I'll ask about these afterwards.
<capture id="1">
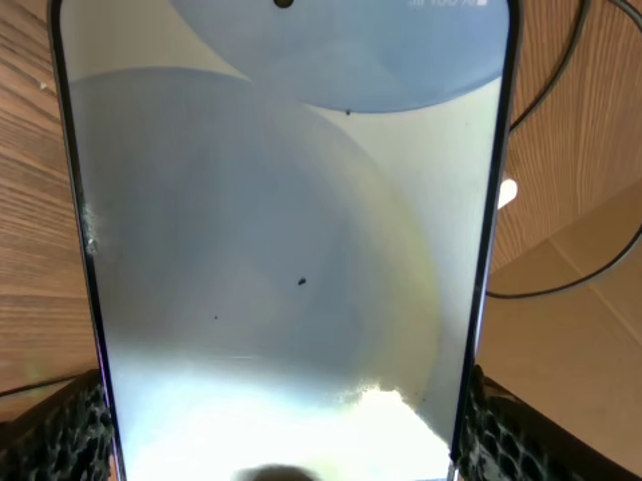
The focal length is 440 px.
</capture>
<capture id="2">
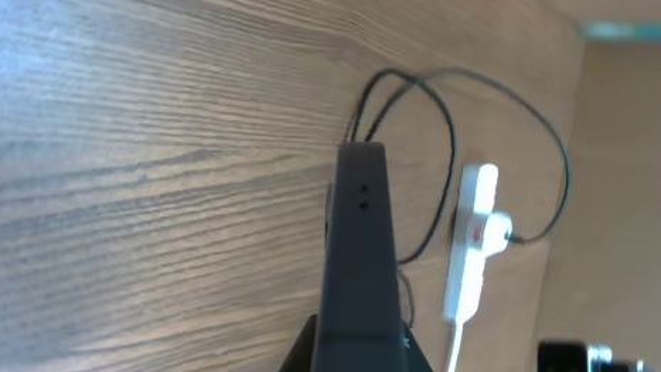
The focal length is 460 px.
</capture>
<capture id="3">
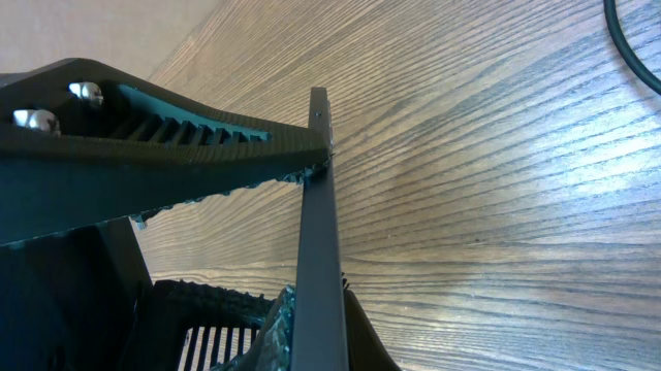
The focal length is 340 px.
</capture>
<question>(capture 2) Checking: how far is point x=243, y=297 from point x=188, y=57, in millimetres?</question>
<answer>approx. 182mm</answer>
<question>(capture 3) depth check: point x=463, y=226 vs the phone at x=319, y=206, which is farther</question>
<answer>point x=463, y=226</answer>
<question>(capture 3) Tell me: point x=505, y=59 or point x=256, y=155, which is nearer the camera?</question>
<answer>point x=256, y=155</answer>
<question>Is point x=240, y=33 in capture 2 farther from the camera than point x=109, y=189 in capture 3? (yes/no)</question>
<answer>yes</answer>
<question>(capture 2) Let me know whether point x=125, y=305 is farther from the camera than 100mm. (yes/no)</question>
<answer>yes</answer>
